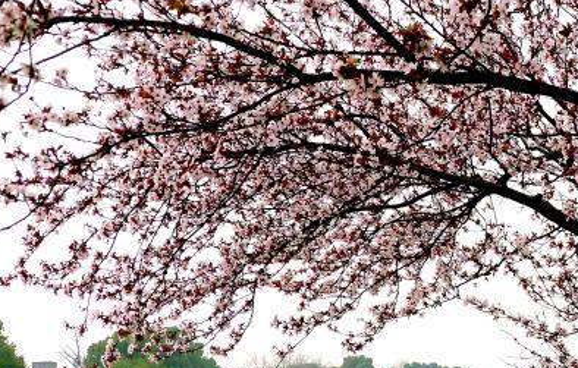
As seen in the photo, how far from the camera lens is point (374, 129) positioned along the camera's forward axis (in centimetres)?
614

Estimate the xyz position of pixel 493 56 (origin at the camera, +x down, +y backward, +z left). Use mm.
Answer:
(-665, -5237, -1064)

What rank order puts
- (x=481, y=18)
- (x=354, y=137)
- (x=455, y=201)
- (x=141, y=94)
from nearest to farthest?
(x=481, y=18) < (x=141, y=94) < (x=354, y=137) < (x=455, y=201)

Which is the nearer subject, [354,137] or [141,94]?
[141,94]

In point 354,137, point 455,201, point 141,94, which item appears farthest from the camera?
point 455,201

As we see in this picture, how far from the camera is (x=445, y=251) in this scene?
7.47 m

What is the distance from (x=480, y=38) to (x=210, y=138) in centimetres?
191

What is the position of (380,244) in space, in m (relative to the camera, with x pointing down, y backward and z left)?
(0.42, -7.07, -0.64)

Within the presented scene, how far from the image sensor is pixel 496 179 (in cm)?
630

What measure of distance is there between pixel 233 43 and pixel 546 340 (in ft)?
18.7

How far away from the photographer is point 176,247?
21.0 feet

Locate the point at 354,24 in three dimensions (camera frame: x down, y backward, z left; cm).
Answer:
(-98, -620, -40)

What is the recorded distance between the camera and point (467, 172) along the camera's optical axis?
21.2 feet

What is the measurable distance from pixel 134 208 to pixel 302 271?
1.53 meters

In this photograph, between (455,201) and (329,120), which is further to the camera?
(455,201)

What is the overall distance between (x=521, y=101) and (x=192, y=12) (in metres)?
2.47

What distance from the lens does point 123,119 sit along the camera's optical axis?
212 inches

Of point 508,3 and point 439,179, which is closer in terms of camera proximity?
point 508,3

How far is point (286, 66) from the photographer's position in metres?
4.76

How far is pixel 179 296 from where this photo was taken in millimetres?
6711

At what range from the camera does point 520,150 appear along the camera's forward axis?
6.53 metres

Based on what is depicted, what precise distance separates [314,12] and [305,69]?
43cm

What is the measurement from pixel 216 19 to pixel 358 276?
8.82ft
